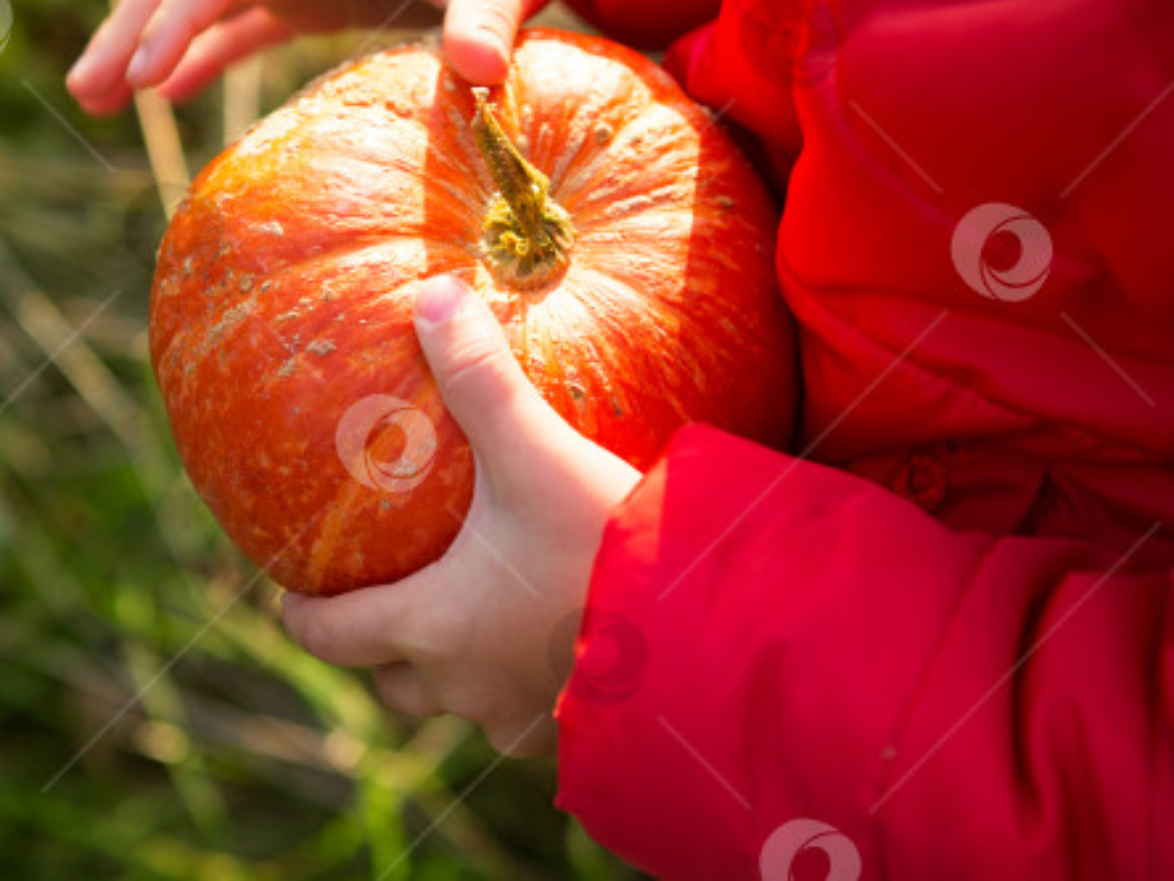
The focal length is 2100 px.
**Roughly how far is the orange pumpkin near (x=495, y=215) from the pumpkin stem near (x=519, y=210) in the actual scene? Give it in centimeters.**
It's about 1.1 cm.

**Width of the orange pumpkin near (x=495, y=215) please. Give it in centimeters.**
It measures about 14.7 cm.

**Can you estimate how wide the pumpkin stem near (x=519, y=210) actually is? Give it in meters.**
Looks like 0.017 m.

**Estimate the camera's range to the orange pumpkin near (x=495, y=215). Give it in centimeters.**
Roughly 49.7 cm.

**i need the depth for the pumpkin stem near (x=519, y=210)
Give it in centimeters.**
About 48.8 cm from the camera.

